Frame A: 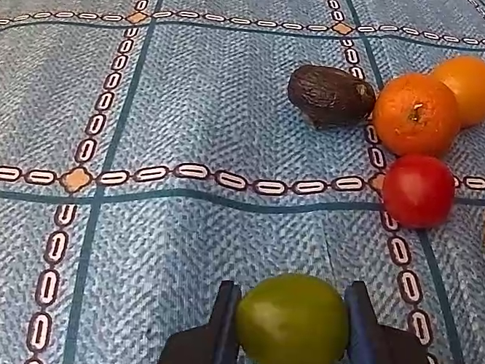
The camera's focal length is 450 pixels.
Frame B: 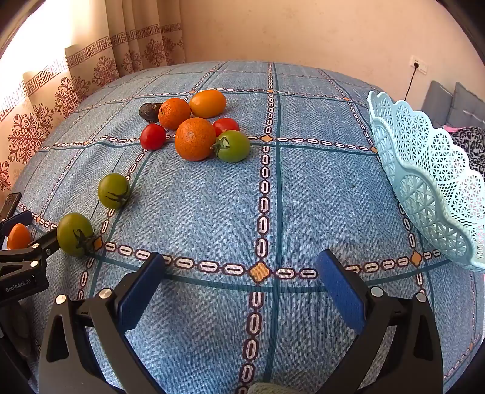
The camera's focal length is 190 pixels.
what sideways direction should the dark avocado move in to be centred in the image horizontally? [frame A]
Left
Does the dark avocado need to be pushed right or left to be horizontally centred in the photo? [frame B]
Right
